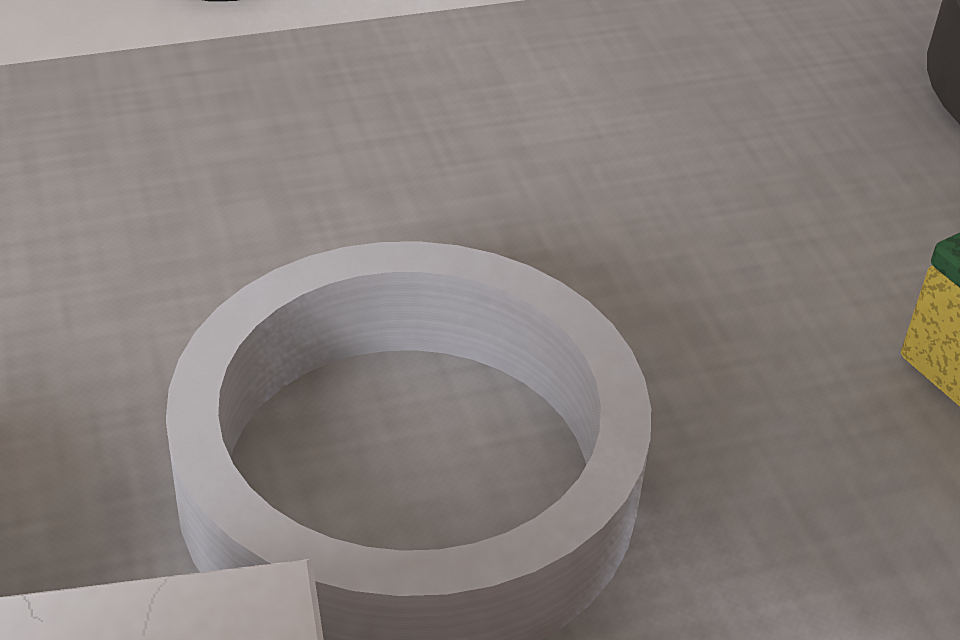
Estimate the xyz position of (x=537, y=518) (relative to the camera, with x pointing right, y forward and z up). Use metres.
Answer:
(0.011, 0.290, -0.037)

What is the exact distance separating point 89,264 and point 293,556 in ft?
0.397

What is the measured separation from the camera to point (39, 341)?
0.351 m

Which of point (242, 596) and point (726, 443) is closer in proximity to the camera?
point (242, 596)

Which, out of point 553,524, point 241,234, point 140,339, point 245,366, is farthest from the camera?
point 241,234

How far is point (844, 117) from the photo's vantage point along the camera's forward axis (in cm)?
42.9

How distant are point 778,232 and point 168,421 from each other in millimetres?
167

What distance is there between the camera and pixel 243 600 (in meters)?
0.240

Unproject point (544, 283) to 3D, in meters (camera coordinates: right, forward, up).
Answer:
(0.014, 0.337, 0.008)

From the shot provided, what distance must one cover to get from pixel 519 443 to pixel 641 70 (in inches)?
5.81

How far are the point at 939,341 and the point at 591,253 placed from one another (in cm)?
8.6

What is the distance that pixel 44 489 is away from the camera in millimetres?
320

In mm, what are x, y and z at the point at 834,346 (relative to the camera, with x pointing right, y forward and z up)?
(82, 362, -6)

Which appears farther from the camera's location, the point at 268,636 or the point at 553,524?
the point at 553,524

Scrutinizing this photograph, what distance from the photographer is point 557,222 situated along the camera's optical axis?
39.0 cm

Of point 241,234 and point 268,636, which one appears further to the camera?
point 241,234

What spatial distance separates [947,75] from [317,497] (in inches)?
8.53

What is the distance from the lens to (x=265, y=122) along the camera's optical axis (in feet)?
1.359

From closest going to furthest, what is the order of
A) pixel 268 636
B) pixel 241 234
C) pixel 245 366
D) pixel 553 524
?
pixel 268 636
pixel 553 524
pixel 245 366
pixel 241 234

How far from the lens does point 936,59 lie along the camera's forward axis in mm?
432

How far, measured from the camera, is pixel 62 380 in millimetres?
343

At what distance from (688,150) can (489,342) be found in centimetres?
9.9

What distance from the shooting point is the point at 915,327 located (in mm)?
351
